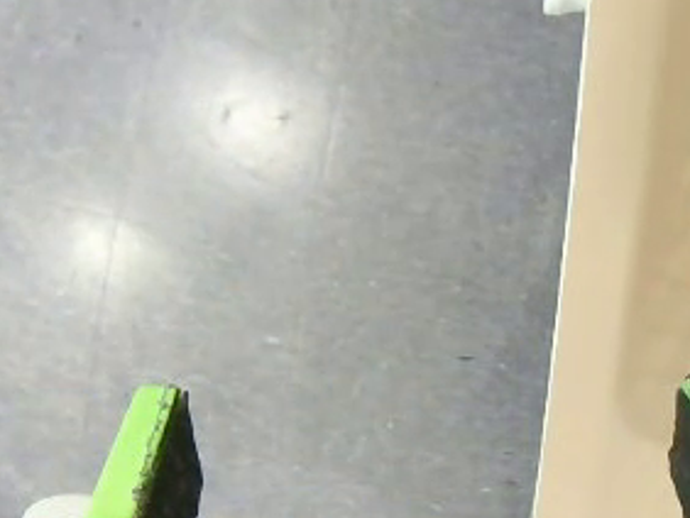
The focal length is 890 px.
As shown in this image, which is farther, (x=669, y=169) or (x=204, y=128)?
(x=204, y=128)

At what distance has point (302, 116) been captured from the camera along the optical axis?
1188 mm

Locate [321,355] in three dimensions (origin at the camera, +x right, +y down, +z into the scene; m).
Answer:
(-0.032, 0.128, 1.173)

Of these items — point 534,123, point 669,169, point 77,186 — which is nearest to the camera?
point 669,169

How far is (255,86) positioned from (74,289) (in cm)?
38.9

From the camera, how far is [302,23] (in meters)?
1.193

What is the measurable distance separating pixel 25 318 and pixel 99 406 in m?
0.169

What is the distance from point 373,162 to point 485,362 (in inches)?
11.84

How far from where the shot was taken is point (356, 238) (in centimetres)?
116.9

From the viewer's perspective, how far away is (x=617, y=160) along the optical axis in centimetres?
33.7

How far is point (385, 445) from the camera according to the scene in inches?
45.46

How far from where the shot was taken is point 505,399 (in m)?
1.129

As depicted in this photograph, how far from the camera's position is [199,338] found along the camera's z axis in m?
1.203

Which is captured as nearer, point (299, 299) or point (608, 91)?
point (608, 91)

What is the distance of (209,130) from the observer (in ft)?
3.973

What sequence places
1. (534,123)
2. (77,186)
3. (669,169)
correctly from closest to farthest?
1. (669,169)
2. (534,123)
3. (77,186)

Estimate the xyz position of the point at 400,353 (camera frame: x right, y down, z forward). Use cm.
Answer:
(7.0, 12.3, 115.4)

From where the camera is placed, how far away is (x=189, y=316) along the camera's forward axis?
1208mm

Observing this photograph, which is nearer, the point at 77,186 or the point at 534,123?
the point at 534,123

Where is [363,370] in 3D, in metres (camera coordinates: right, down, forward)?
(0.022, 0.146, 1.162)

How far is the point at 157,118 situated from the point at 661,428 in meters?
1.009

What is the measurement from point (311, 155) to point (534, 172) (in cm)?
29.6

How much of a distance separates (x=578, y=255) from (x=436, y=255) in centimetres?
81.1
